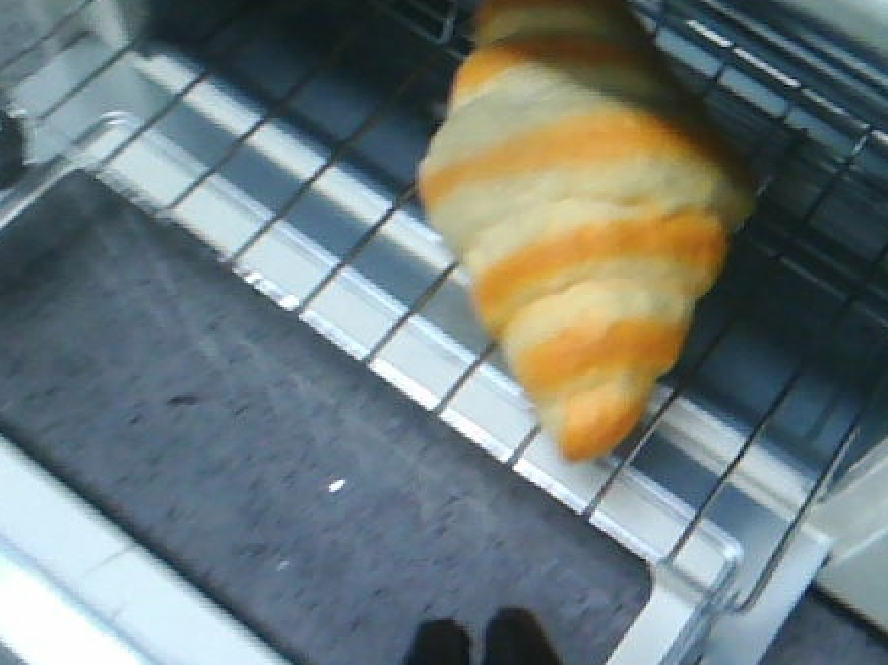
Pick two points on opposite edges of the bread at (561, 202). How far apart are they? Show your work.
Physical size ≈ 7.1 cm
Edges: (467, 269), (698, 106)
Size in the image = √((698 - 467)² + (269 - 106)²) = 283 px
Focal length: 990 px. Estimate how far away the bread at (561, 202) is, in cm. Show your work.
Distance = focal length × physical size / size in the image = 990 × 7.1 / 283 = 24.8 cm
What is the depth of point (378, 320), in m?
0.304
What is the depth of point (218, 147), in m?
0.319
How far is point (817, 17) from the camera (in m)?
0.168
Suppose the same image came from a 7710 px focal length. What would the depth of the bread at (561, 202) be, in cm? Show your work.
Distance = focal length × physical size / size in the image = 7710 × 7.1 / 283 = 193.4 cm
